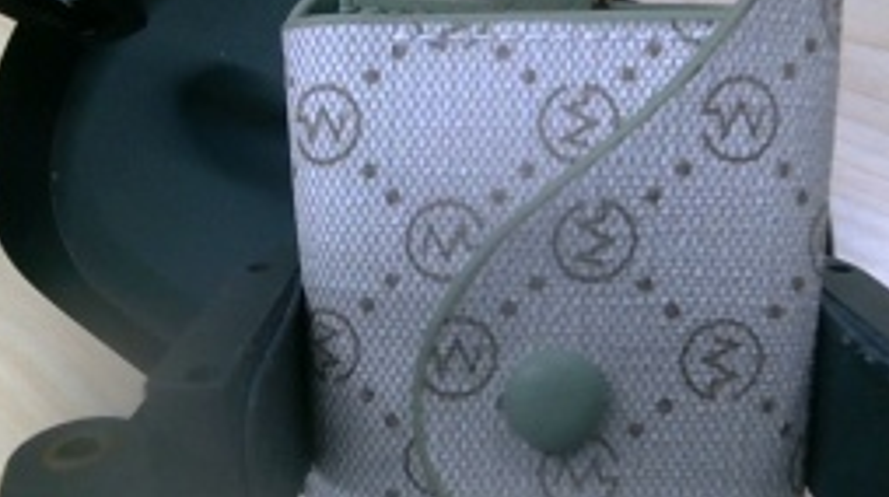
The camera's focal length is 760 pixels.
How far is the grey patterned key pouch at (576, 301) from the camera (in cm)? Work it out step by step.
Real size ≈ 5.3 cm
Endpoints: (309, 301), (817, 301)
Size in pixels = 817 − 309 = 508 px
Distance = focal length × real size / size in pixels = 760 × 5.3 / 508 = 7.9 cm
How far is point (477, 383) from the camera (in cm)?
7.8
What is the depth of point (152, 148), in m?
0.282
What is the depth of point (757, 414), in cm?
7.7
